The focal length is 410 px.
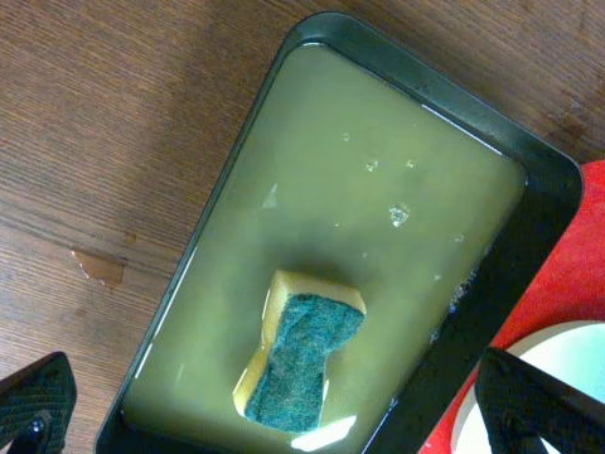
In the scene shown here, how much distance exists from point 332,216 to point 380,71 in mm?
85

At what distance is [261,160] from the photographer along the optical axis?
22.9 centimetres

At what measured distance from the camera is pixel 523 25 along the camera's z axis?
24.6 cm

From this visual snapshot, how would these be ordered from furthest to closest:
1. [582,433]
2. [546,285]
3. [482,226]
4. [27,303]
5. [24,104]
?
[546,285] → [482,226] → [27,303] → [24,104] → [582,433]

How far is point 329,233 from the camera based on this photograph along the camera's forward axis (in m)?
0.250

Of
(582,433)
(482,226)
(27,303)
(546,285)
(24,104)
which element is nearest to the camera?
(582,433)

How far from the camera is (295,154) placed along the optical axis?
0.232 m

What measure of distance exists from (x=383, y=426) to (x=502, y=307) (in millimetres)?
120

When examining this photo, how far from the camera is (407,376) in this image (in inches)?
11.48

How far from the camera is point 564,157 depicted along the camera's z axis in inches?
8.81

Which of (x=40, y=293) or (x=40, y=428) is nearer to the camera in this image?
(x=40, y=428)

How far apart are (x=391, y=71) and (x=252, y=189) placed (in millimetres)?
98

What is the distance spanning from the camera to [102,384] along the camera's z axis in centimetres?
24.8

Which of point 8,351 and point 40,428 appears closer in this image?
point 40,428

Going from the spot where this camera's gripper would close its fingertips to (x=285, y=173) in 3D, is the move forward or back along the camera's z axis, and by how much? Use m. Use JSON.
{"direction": "forward", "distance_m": 0.139}

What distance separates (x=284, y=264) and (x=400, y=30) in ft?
0.487

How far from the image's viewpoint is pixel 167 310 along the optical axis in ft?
0.787

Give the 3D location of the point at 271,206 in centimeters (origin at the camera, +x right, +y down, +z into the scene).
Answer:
(-1.8, -1.2, 23.7)

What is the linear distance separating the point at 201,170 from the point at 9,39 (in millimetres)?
112

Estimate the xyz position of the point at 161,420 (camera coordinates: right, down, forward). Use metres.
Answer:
(-0.091, 0.126, 0.259)

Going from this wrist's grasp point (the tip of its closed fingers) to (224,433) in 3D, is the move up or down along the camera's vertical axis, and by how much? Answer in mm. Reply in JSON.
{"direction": "down", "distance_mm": 106}

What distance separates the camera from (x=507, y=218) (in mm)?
271

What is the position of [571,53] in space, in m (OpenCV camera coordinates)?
(0.164, -0.106, 0.257)

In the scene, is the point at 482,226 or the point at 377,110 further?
the point at 482,226

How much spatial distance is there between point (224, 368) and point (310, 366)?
58 millimetres

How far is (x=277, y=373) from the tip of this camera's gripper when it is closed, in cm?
15.4

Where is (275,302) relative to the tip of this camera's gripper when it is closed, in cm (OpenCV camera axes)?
(-1.0, 1.0, 14.6)
